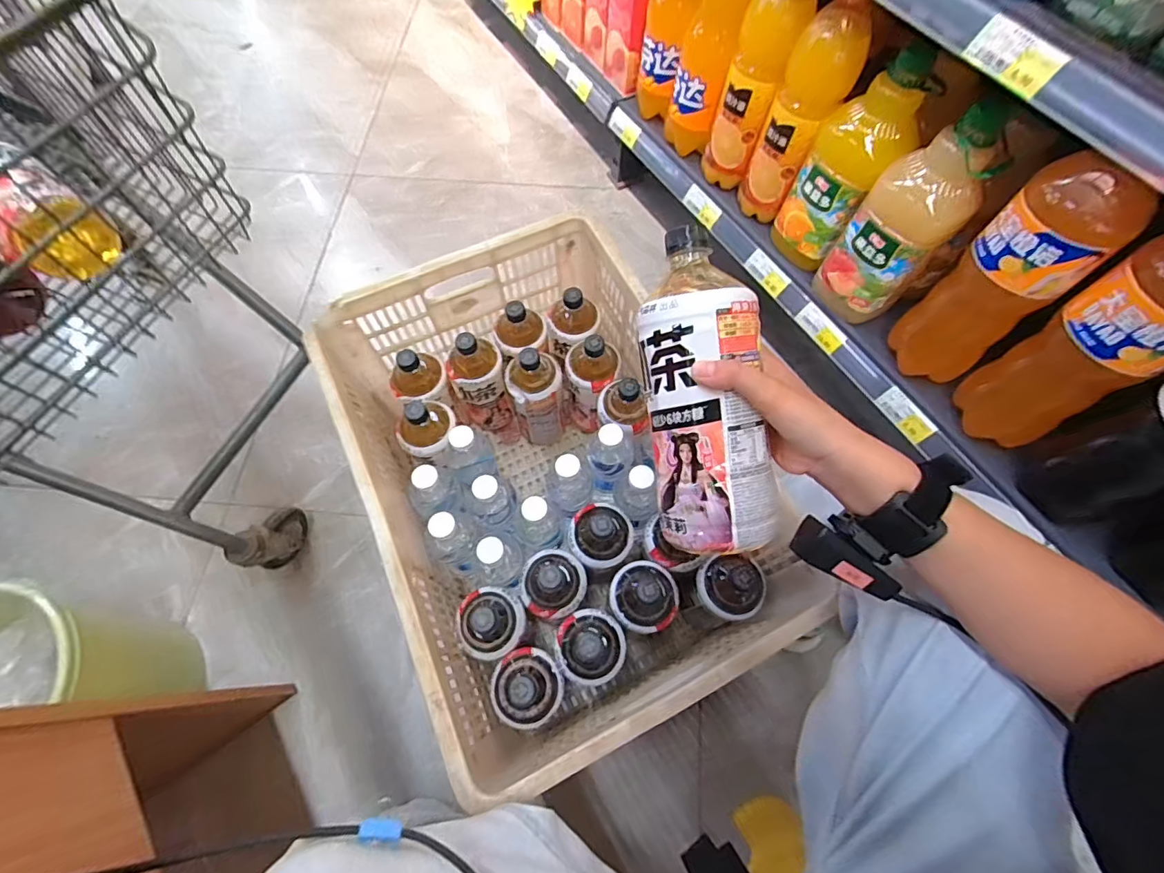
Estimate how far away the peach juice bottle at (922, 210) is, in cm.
69.2
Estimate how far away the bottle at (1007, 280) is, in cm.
63.0
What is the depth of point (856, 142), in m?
0.68
